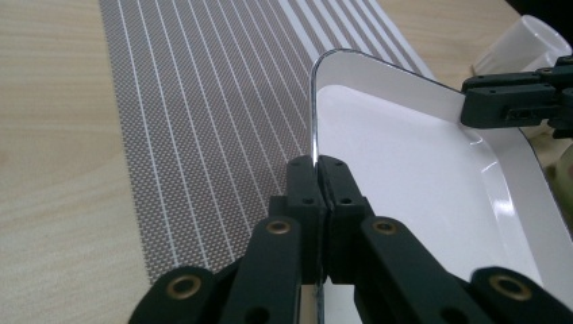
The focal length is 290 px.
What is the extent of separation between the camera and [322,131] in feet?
0.50

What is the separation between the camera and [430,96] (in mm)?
178

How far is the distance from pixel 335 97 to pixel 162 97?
10.5 centimetres

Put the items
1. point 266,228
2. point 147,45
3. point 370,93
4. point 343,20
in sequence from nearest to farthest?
point 266,228 → point 370,93 → point 147,45 → point 343,20

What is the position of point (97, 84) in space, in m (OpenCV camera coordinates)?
(-0.110, -0.045, 0.168)

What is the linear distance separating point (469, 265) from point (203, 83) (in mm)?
193

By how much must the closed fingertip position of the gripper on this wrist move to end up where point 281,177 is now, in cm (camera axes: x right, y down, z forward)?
(-1.3, 0.2, 6.6)

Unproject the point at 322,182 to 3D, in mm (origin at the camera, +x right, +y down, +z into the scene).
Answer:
(11, 7, 92)

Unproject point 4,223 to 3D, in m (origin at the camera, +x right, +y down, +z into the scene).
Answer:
(-0.117, 0.026, 0.121)

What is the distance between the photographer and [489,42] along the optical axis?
439 millimetres

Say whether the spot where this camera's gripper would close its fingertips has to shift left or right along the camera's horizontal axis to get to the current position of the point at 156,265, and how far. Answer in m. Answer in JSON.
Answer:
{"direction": "left", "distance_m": 0.069}

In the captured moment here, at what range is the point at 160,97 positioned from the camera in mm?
178

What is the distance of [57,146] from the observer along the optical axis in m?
0.14

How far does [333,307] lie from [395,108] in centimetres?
12.5

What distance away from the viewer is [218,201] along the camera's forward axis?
158 mm

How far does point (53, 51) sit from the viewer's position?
0.555ft

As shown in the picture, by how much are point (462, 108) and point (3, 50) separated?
0.27 m

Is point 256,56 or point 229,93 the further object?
point 256,56

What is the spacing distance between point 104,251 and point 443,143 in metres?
0.20

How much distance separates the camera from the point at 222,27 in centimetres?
23.3

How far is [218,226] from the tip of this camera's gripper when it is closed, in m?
0.06

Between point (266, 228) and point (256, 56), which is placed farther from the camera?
point (256, 56)

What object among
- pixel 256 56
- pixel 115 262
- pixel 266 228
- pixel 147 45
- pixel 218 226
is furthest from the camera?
pixel 256 56

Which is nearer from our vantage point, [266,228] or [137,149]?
[266,228]

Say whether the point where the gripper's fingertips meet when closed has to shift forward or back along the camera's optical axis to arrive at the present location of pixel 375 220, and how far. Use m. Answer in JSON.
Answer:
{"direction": "back", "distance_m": 0.041}

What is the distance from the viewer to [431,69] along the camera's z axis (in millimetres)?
324

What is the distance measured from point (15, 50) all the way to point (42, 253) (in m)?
0.12
